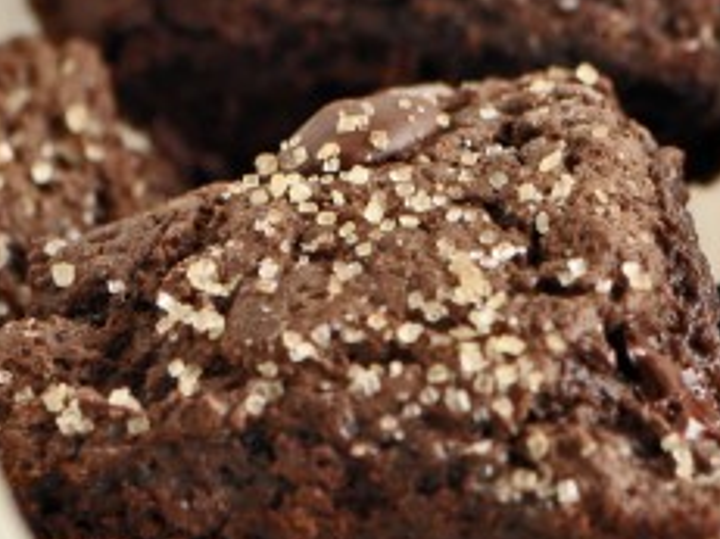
From where this photo was taken, how far away is the melted chocolate piece at 366,129?
A) 0.82 metres
B) 1.68 metres
C) 0.40 metres
Answer: C)
camera to the chocolate scone at 434,450 distance pls
A) 0.36 metres
B) 0.73 metres
Answer: A)
